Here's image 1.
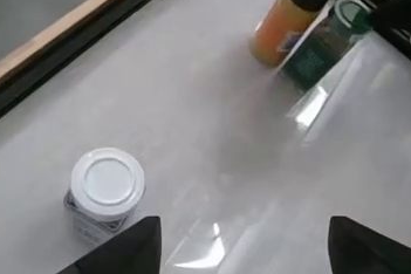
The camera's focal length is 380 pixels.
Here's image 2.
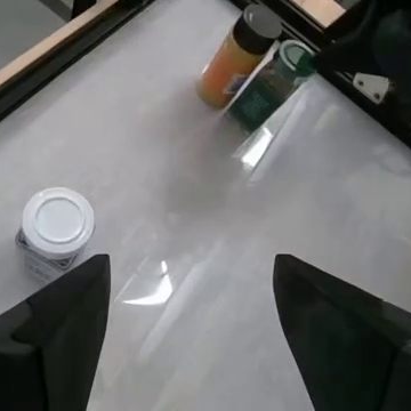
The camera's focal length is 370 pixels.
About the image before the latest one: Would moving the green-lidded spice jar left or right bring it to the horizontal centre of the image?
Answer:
Left
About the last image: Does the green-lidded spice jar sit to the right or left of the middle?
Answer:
Right
